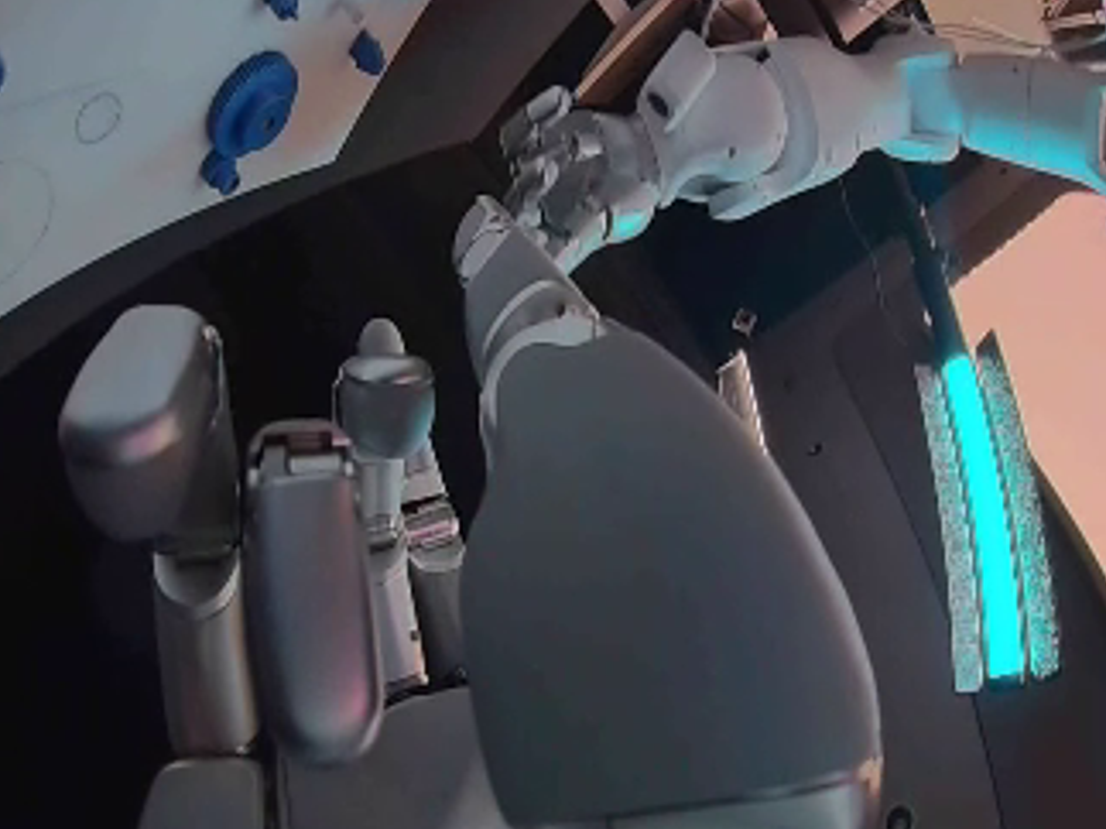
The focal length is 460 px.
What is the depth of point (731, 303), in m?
2.82
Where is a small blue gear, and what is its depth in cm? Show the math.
Position in the image: (251, 104)
Opposite edges: (227, 157), (279, 53)
Span in the image = √((279 − 227)² + (157 − 53)²) = 116 px
Real span ≈ 5.8 cm
Distance = focal length × real span / span in the image = 460 × 5.8 / 116 = 23.0 cm
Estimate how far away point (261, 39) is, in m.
0.20
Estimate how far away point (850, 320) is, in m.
2.19
